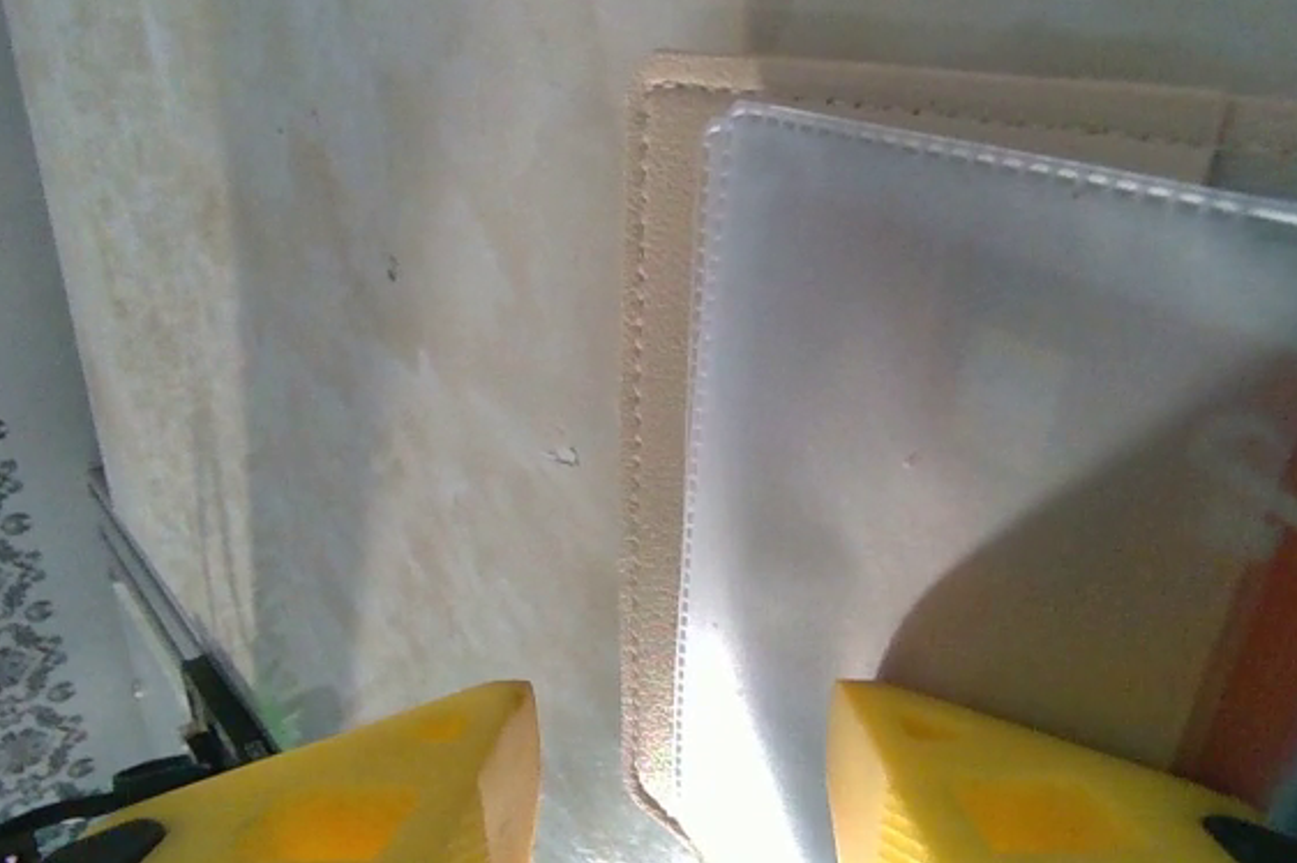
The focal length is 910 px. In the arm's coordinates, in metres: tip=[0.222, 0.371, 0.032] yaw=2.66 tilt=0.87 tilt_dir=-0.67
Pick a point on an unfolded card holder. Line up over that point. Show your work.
Unfolded card holder: at (979, 421)
Going straight down, the gripper lands at: (785, 668)
Gap right in the image ≈ 0.021 m
Gap up in the image ≈ 0.036 m
Image right, in the arm's axes = (cos(yaw), sin(yaw)) = (cos(2.66), sin(2.66)) = (-0.886, 0.463)
Image up, in the arm's axes = (-sin(yaw), cos(yaw)) = (-0.463, -0.886)
Move = gap right × image right + gap up × image up = 0.021 × (-0.886, 0.463) + 0.036 × (-0.463, -0.886) = (-0.035, -0.022) m
New position = tip + move = (0.222, 0.371) + (-0.035, -0.022) = (0.187, 0.349) m
Distance to move = √((-0.035)² + (-0.022)²) = 0.041 m
Lined up before moving (within 0.02 m)? 0.041 ≥ 0.02, so no
